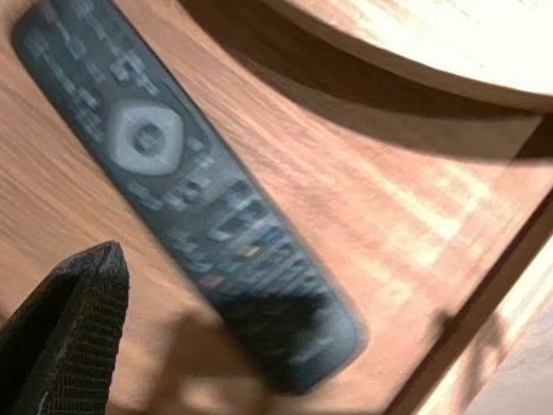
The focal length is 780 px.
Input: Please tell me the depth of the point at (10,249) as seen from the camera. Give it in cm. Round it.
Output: about 36 cm
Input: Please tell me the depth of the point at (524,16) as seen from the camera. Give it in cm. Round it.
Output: about 25 cm
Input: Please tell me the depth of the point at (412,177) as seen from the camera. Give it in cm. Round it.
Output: about 35 cm
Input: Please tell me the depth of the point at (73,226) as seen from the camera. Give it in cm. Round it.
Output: about 36 cm
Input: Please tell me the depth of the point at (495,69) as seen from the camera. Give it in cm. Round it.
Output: about 24 cm
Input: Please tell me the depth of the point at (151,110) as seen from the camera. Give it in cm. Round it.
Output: about 35 cm
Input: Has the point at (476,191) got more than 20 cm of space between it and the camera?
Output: yes
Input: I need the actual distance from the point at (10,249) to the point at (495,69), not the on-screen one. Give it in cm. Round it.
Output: about 23 cm
